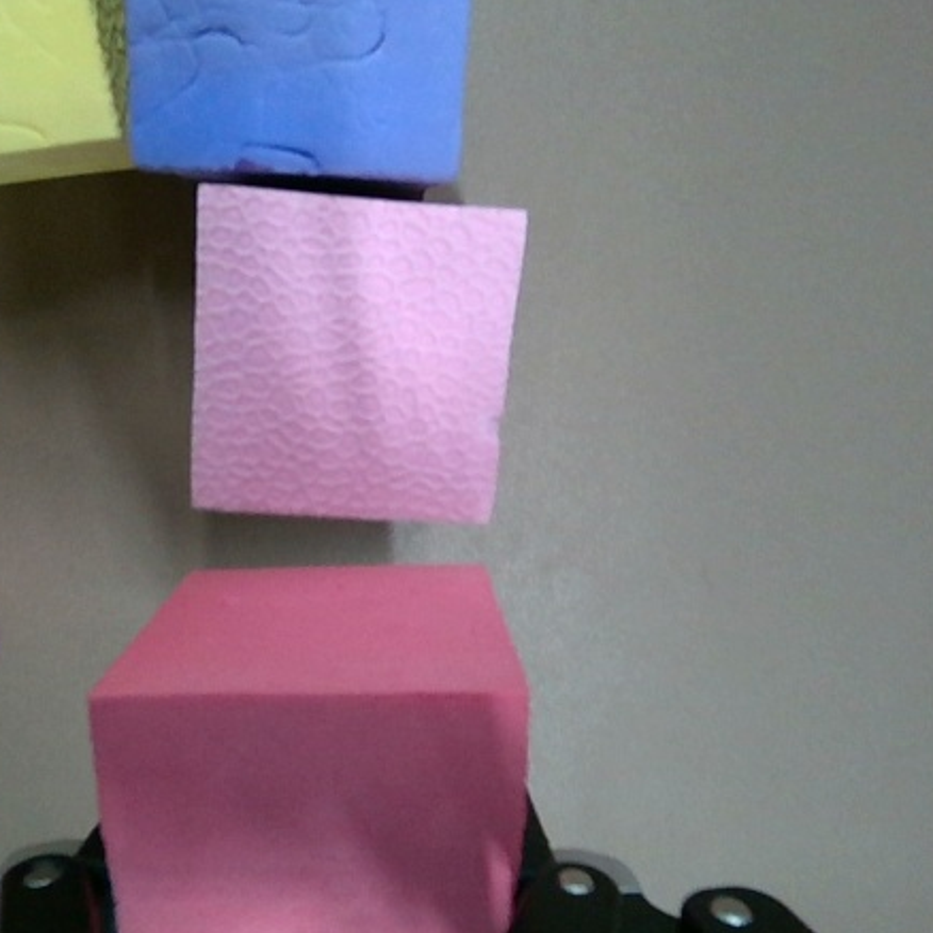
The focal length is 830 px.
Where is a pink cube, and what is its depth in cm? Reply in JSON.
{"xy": [358, 348], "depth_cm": 15.4}
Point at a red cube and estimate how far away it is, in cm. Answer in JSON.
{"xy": [305, 787], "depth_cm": 11.0}
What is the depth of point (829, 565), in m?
0.241
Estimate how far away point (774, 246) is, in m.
0.209
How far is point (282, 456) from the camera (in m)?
0.161
